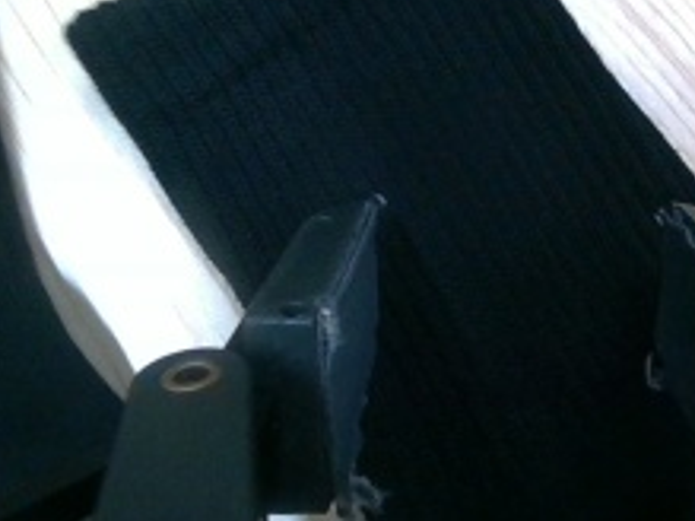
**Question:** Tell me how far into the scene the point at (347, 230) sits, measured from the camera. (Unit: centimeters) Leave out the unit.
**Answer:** 8.9

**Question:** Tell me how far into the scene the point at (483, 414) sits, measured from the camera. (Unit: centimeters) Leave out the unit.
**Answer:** 9.2

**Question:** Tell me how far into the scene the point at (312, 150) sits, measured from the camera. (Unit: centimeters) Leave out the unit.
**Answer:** 9.8

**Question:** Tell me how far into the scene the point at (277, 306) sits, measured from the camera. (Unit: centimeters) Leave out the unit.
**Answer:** 7.3

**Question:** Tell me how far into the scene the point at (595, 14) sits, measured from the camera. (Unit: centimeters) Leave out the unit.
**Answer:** 11.8

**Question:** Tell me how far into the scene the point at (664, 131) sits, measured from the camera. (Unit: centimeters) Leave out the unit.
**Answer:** 11.3

